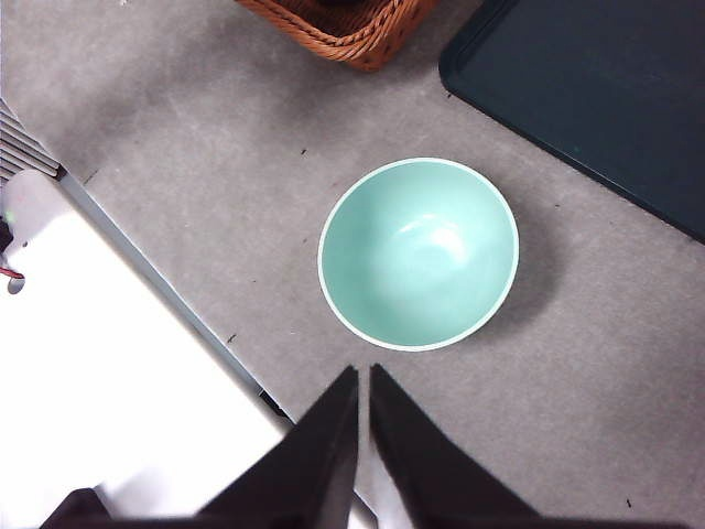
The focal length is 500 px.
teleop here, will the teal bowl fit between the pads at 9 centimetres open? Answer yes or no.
No
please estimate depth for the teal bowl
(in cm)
34.5
